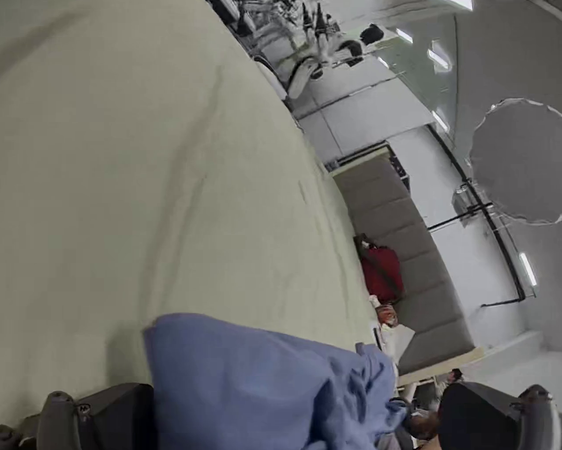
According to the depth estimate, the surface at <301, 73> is 2274 millimeters from the camera.
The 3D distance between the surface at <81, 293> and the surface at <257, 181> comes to 255 millimeters.
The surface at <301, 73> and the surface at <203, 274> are 2650 millimeters apart.
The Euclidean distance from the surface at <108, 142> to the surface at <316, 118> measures 3512 millimeters.
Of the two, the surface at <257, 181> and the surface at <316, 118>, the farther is the surface at <316, 118>.
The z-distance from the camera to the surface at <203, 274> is 151 millimeters.
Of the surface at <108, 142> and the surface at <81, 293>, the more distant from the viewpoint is the surface at <108, 142>.
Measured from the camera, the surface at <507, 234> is 4704 millimeters away.
